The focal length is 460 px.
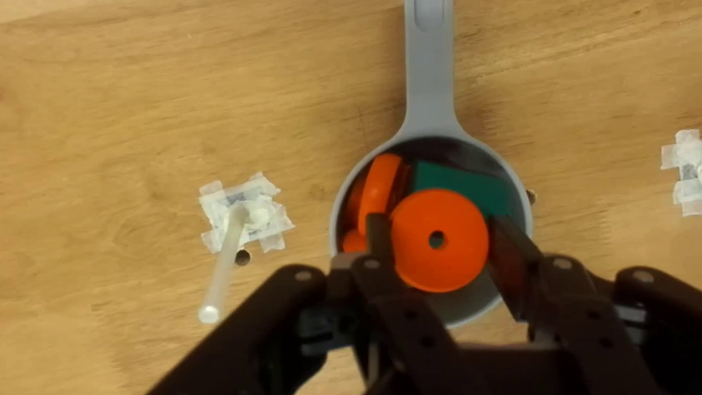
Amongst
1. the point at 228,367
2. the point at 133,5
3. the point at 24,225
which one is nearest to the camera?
the point at 228,367

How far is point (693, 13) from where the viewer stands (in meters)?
0.234

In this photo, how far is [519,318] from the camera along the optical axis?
14.0 cm

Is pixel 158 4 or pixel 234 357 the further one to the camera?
pixel 158 4

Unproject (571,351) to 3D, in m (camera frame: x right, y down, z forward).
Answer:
(0.042, 0.029, 0.088)

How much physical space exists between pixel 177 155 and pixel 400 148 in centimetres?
12.4

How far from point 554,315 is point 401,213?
6.7cm

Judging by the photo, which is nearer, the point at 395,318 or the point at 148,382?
the point at 395,318

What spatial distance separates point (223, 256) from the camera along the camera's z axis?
19.5cm

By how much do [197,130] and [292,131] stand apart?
0.049 meters

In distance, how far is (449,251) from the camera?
0.521 ft

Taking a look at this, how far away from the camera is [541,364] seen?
0.302 feet

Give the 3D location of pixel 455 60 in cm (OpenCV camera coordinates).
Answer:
(5.4, -7.1, 23.7)

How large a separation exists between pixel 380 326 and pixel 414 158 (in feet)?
0.354

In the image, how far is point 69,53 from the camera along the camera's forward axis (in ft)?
0.767

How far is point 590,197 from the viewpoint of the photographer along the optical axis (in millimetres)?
252

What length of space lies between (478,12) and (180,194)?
0.182 metres

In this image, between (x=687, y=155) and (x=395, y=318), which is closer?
(x=395, y=318)

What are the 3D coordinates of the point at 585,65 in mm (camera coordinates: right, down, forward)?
(122, -69, 238)

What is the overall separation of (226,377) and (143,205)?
18.8cm

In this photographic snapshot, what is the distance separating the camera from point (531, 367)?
9.1 centimetres

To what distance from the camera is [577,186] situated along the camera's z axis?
0.822 feet

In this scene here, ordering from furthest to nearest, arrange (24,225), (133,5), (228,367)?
(24,225) > (133,5) > (228,367)
